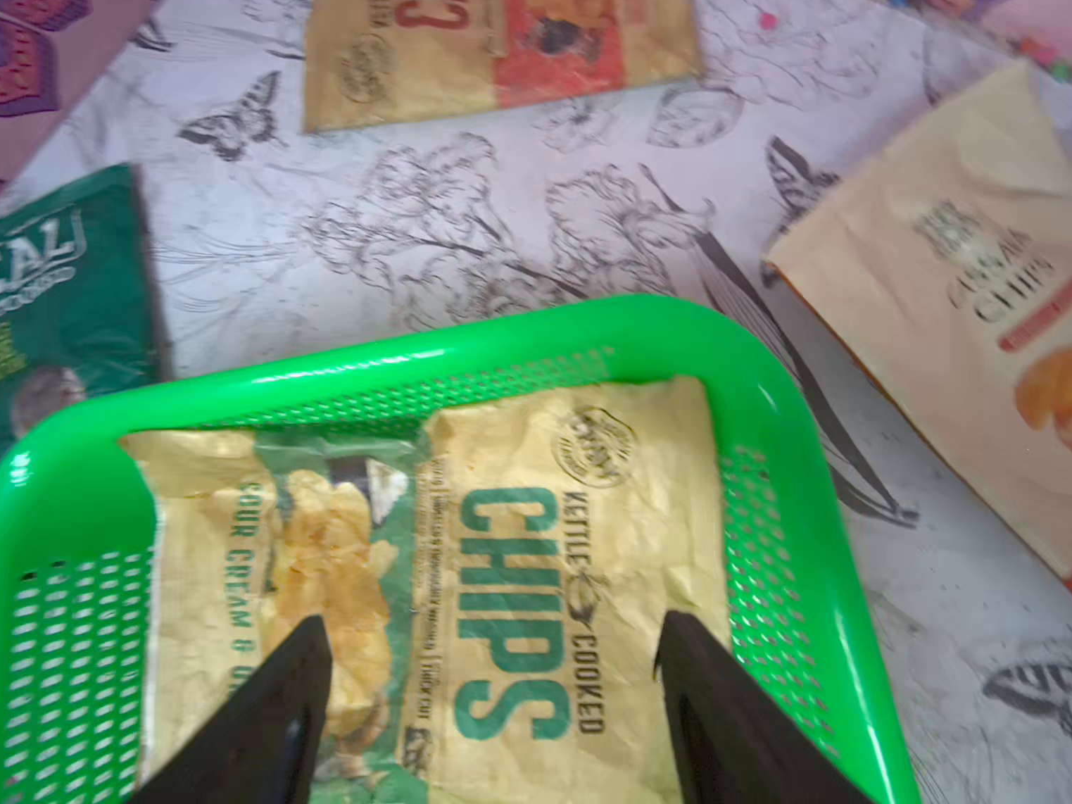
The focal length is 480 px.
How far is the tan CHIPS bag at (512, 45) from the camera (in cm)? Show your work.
Actual span ≈ 27.9 cm
Edge pixels: (307, 45), (697, 45)
Span in pixels = 697 - 307 = 390 px
Depth = focal length · actual span / span in pixels = 480 · 27.9 / 390 = 34.3 cm
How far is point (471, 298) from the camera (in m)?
0.32
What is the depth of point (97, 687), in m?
0.25
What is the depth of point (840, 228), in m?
0.26
